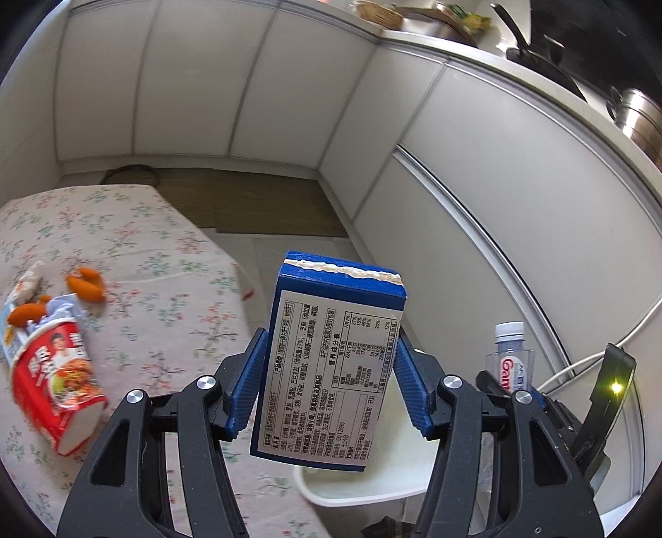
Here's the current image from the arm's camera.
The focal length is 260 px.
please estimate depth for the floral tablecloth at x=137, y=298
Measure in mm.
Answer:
Roughly 254 mm.
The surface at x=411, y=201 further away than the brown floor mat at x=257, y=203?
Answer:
Nope
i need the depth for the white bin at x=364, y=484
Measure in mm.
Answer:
335 mm.
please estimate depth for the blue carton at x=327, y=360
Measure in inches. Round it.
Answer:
Roughly 4 in from the viewpoint.
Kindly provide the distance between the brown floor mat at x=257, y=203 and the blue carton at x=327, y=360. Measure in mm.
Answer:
About 885 mm apart.
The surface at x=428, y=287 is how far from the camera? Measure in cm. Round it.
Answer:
The camera is 60 cm from the surface at x=428, y=287.
